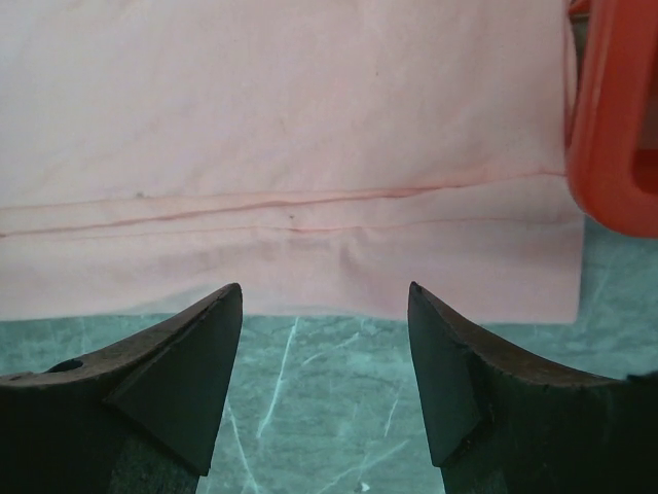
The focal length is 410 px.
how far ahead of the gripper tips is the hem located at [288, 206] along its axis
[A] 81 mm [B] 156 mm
[A]
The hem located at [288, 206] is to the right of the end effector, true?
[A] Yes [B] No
[B]
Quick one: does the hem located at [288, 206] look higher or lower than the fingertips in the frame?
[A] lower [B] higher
[B]
